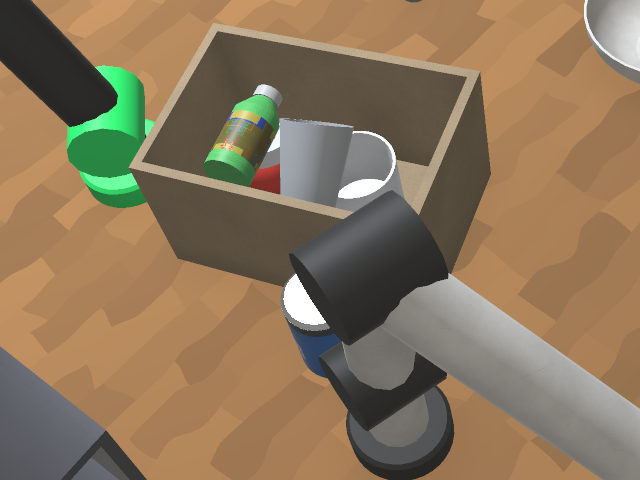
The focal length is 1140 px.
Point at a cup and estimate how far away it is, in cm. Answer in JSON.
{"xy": [313, 159], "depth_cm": 111.0}
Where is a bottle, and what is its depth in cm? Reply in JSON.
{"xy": [245, 138], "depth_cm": 115.9}
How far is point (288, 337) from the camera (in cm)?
119.0
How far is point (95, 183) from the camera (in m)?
1.309
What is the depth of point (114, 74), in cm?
126.8
